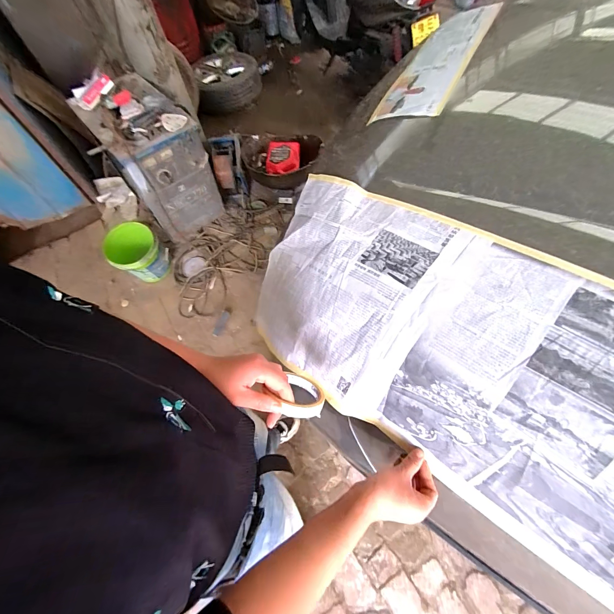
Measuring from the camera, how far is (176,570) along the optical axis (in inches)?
7.82

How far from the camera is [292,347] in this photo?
1.866 ft

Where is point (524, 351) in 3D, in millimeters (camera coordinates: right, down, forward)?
(267, 55, 372)

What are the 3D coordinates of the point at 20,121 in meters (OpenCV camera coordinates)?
(-1.448, -0.938, 1.529)

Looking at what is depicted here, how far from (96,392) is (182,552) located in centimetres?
12.4

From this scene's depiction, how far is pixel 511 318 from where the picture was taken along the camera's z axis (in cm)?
39.4

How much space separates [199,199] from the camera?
5.518 ft

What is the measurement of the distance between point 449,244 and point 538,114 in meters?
1.35

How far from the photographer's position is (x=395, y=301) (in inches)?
17.88

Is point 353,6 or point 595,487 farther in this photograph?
point 353,6

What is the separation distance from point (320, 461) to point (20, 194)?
7.023 feet

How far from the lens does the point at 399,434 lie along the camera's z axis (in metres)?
0.46

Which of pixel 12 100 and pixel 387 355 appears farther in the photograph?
pixel 12 100

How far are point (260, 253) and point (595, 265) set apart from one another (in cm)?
151.8

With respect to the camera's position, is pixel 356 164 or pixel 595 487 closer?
pixel 595 487

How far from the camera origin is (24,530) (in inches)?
5.42

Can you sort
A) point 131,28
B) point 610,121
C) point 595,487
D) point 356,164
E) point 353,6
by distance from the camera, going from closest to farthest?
point 595,487, point 356,164, point 610,121, point 131,28, point 353,6

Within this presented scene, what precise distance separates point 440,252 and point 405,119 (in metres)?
0.37

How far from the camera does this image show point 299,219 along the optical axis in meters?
0.66

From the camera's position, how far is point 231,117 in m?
2.44

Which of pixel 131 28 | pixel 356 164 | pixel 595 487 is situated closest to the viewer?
pixel 595 487

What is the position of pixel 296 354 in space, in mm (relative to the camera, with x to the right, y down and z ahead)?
(-19, 87, 558)

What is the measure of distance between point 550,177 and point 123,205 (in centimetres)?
219.4
